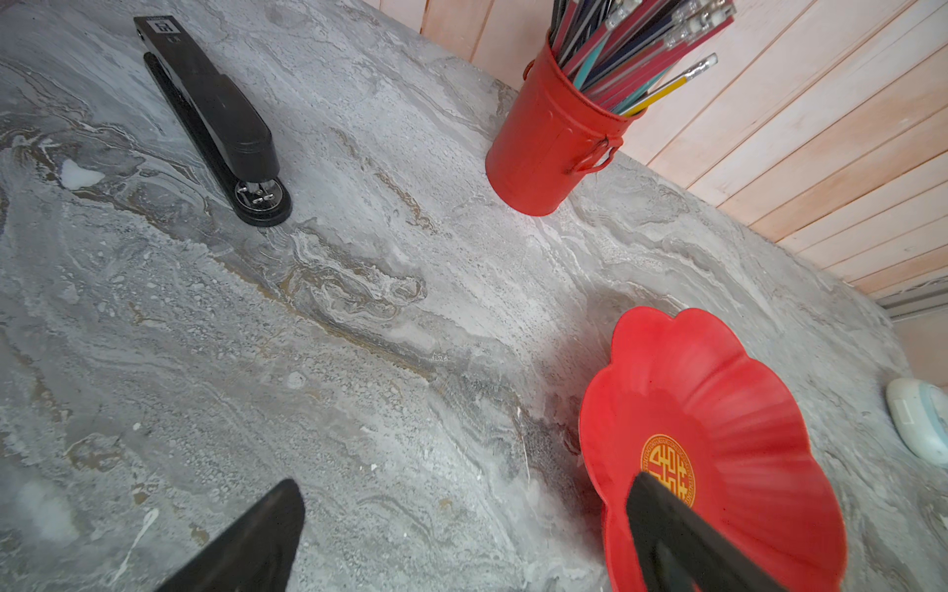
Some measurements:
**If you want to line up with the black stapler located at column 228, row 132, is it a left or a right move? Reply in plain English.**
left

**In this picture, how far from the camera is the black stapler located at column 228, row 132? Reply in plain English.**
Maybe 19.1 cm.

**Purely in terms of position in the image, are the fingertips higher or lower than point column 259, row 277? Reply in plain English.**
In the image, the fingertips appear lower than point column 259, row 277.

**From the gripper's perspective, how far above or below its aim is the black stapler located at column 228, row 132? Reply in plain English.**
I'd say 8.5 cm up.

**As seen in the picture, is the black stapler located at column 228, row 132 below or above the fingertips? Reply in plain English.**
In the picture, the black stapler located at column 228, row 132 is above the fingertips.

